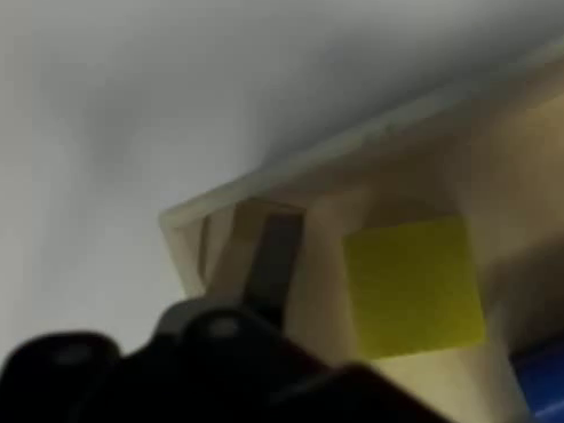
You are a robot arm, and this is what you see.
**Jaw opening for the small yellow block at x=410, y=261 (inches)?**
1.2 in

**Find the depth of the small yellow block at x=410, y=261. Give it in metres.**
0.201 m

